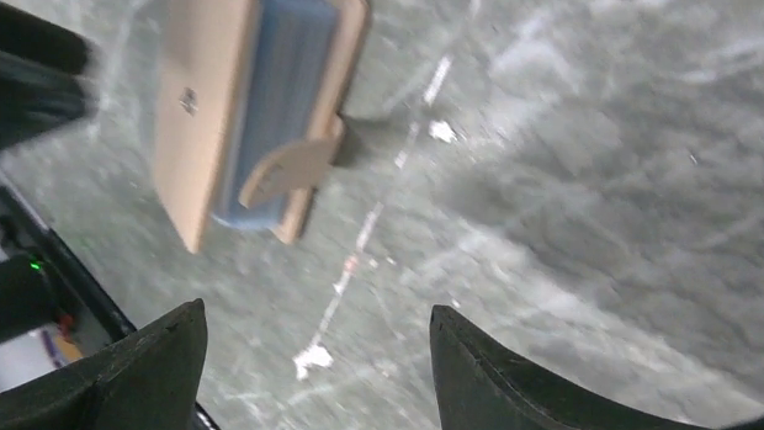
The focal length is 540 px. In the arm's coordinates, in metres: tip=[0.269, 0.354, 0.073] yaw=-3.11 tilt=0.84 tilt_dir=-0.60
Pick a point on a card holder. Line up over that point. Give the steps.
Card holder: at (237, 174)
Going straight down, the gripper lands at: (432, 249)
Error right in the picture ~ -0.059 m
Error up in the picture ~ 0.024 m
Picture right, in the arm's axes = (cos(yaw), sin(yaw)) = (cos(-3.11), sin(-3.11)) = (-1.000, -0.032)
Picture up, in the arm's axes = (-sin(yaw), cos(yaw)) = (0.032, -1.000)
Move = error right * picture right + error up * picture up = -0.059 * (-1.000, -0.032) + 0.024 * (0.032, -1.000) = (0.060, -0.022) m
New position = tip + move = (0.269, 0.354) + (0.060, -0.022) = (0.329, 0.332) m
Distance to move = sqrt(0.060**2 + (-0.022)**2) = 0.064 m
Lined up before the move (within 0.02 m)? 0.064 >= 0.02, so no
